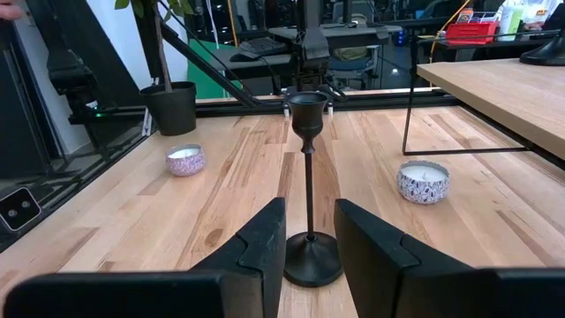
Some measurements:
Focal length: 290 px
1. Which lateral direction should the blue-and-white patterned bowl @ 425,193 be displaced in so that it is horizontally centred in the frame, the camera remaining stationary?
Left
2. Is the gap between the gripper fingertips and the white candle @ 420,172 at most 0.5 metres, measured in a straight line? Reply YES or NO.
YES
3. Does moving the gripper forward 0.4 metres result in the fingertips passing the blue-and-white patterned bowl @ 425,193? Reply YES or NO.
YES
